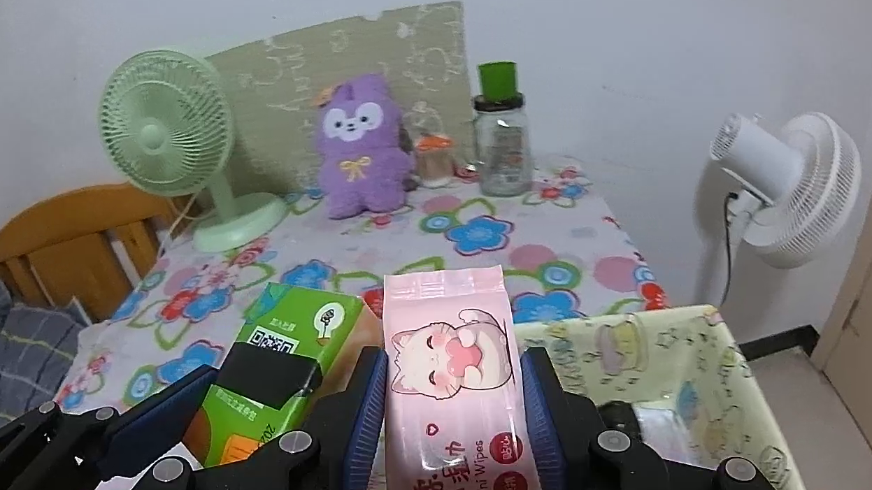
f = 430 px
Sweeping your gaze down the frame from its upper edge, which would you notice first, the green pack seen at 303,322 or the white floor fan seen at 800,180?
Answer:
The white floor fan.
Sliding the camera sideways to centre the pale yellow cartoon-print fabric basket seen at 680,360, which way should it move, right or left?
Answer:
Right.
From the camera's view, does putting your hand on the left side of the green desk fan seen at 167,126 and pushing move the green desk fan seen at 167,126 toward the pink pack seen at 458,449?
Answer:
Yes.
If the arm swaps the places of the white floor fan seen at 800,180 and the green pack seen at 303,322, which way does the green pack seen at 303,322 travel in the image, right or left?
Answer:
Right.
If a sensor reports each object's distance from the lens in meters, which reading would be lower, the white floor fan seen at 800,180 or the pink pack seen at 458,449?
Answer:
The pink pack.
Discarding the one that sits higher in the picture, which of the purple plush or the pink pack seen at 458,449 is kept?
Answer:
The pink pack.
